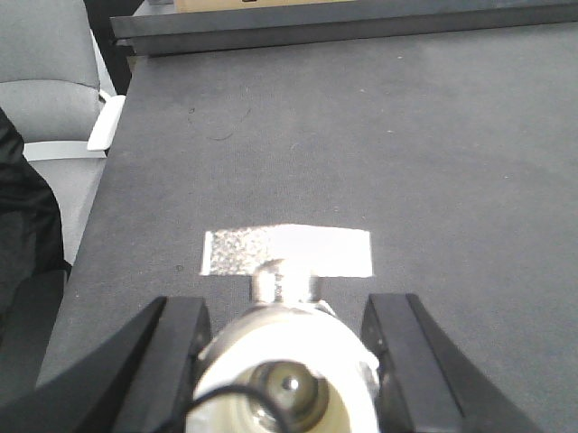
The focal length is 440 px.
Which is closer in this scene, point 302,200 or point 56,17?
point 302,200

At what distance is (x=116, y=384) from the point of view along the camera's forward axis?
0.256 feet

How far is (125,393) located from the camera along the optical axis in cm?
8.0

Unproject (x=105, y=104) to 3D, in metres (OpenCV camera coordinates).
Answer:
(-0.395, -0.211, 1.027)

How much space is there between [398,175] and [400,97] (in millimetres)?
193

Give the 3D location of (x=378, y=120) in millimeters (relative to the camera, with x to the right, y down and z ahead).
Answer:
(160, -121, 711)

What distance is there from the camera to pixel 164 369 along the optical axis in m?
0.086

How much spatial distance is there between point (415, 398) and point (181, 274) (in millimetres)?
472

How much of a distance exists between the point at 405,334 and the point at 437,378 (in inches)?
0.56

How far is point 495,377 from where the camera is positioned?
41.6 centimetres

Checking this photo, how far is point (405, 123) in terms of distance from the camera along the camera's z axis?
27.65 inches

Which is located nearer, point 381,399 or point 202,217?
point 381,399

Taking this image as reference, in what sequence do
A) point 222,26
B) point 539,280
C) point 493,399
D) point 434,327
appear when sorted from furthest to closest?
point 222,26
point 539,280
point 434,327
point 493,399

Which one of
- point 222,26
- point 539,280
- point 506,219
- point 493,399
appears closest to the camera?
point 493,399

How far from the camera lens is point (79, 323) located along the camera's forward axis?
49.1cm

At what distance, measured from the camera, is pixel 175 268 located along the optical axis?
53.1cm

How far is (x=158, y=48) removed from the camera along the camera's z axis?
0.913 metres

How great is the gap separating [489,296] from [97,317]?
1.391ft

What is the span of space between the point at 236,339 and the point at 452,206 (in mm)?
528

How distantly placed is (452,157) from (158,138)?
45.1 cm

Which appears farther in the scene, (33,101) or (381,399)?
(33,101)

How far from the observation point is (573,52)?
808mm

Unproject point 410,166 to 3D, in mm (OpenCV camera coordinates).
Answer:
(186, -42, 630)
